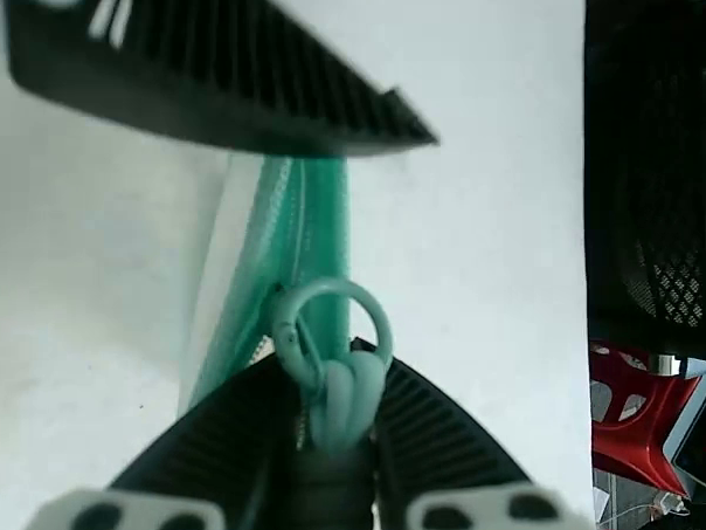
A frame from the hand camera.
I'm trying to figure out if the spot at [110, 517] or the spot at [149, 274] is closer to the camera. Which? spot at [110, 517]
I'm trying to figure out if the spot at [66, 428] or the spot at [142, 509] is closer to the camera. Which? spot at [142, 509]
I'm trying to figure out if the spot at [142, 262] or the spot at [562, 213] is closer to the camera. Which? spot at [142, 262]
Where along the depth axis is the spot at [28, 431], counting from the camera in cm? Just the number. 28.2
